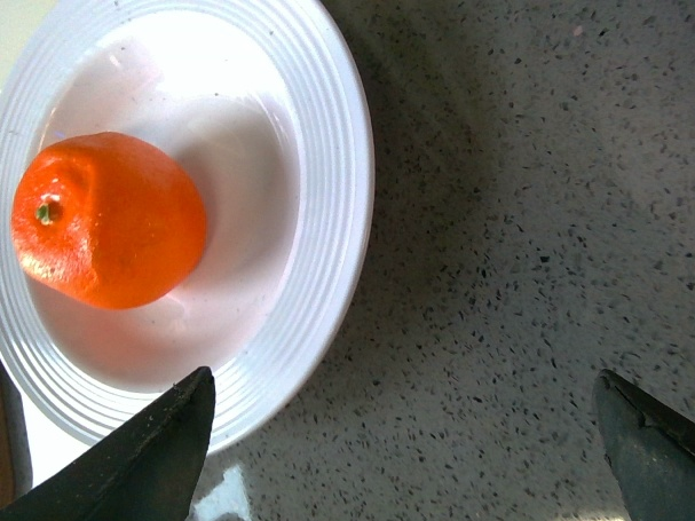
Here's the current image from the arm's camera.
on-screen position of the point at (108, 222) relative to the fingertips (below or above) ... above
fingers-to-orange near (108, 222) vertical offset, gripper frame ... up: 0.2 inches
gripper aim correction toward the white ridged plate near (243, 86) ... left: 2.5 inches and up: 1.7 inches
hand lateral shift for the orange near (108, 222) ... left: 4.1 inches
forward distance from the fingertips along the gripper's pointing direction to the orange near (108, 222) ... 3.1 inches
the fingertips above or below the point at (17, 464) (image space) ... above
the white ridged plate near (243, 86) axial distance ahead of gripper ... 5.5 inches
